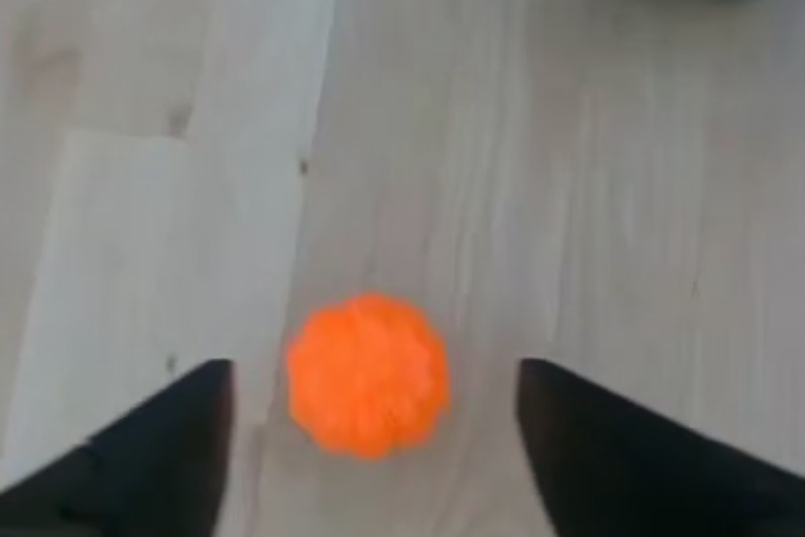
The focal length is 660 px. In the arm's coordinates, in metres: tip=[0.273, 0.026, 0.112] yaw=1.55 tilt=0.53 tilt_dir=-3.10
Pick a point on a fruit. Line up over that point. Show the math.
Fruit: pixel (366, 375)
Where the gripper would land: (367, 397)
Offset right in the picture: about -0.001 m
Offset up in the picture: about 0.006 m
Picture right, in the arm's axes = (cos(yaw), sin(yaw)) = (cos(1.55), sin(1.55)) = (0.021, 1.000)
Picture up, in the arm's axes = (-sin(yaw), cos(yaw)) = (-1.000, 0.021)
Move = offset right * picture right + offset up * picture up = -0.001 * (0.021, 1.000) + 0.006 * (-1.000, 0.021) = (-0.006, -0.001) m
Target = tip + move = (0.273, 0.026) + (-0.006, -0.001) = (0.267, 0.025) m
Length of the move = sqrt((-0.006)^2 + (-0.001)^2) = 0.006 m
Lined up before the move (within 0.02 m)? 0.006 < 0.02, so yes
